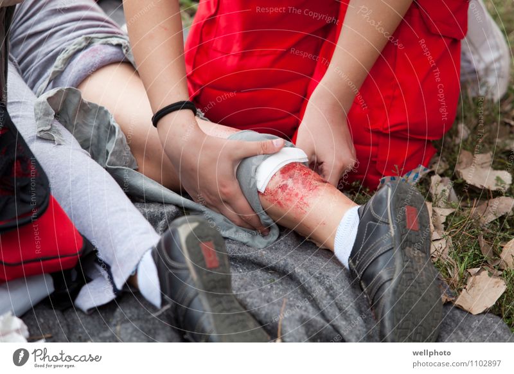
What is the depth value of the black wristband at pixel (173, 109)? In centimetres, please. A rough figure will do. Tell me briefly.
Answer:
128 cm or so.
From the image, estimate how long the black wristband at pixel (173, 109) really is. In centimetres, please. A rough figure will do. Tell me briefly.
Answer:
Approximately 7 cm.
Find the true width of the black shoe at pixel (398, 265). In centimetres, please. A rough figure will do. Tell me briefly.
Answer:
About 12 cm across.
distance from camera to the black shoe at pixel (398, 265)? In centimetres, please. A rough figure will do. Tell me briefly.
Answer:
114 cm, roughly.
